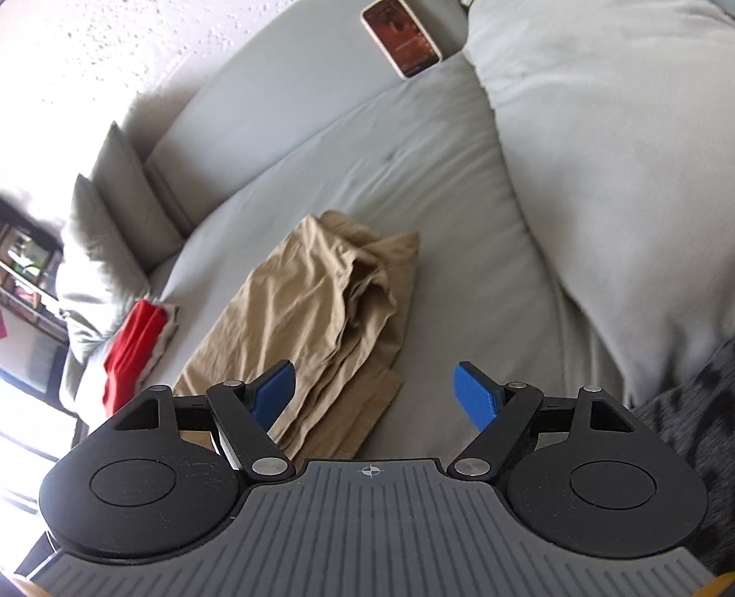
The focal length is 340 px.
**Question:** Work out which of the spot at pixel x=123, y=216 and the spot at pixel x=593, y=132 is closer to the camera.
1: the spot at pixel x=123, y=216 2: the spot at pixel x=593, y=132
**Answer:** 2: the spot at pixel x=593, y=132

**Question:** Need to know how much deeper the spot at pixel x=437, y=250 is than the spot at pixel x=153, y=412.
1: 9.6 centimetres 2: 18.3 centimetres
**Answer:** 2: 18.3 centimetres

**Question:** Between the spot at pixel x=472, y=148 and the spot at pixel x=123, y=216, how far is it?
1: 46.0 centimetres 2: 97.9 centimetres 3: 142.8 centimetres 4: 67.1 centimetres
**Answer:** 2: 97.9 centimetres

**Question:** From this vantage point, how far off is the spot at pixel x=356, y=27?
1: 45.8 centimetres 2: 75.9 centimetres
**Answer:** 1: 45.8 centimetres

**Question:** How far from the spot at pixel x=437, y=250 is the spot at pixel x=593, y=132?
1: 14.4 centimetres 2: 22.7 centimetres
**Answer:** 1: 14.4 centimetres

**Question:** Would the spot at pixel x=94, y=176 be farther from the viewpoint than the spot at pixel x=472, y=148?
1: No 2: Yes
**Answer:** 2: Yes

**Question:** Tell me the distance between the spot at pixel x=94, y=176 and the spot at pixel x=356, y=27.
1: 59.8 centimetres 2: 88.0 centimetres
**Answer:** 2: 88.0 centimetres

